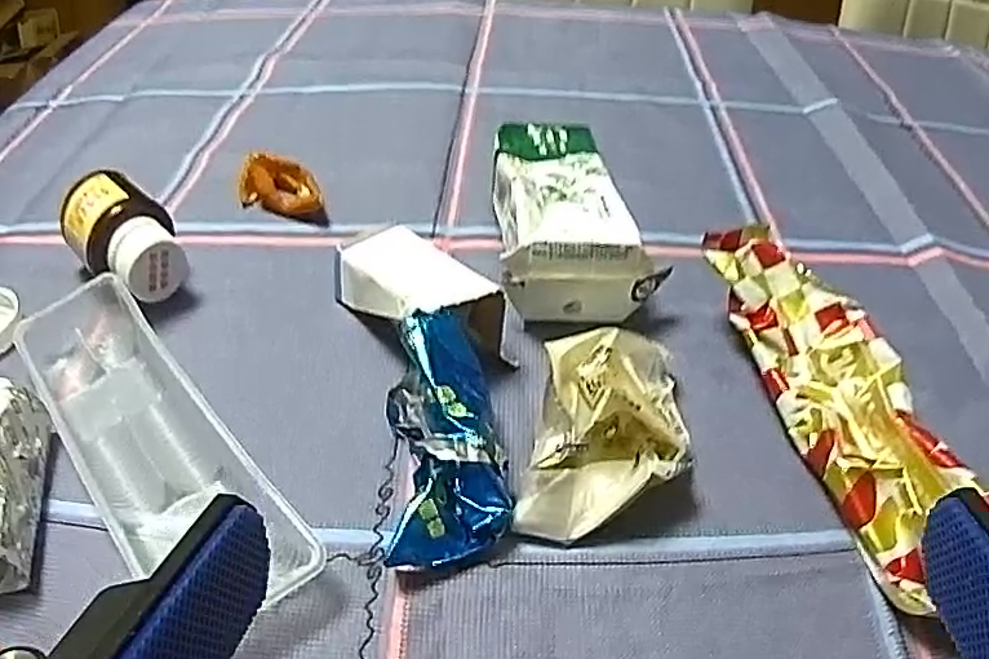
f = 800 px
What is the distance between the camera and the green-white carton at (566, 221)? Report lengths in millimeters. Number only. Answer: 325
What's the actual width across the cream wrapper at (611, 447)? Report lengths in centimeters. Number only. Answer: 5.4
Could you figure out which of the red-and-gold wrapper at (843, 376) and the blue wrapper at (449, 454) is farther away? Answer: red-and-gold wrapper
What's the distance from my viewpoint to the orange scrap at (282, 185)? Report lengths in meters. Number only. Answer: 0.389
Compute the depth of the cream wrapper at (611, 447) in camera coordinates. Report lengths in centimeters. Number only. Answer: 24.9
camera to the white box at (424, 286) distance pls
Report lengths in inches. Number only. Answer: 11.3
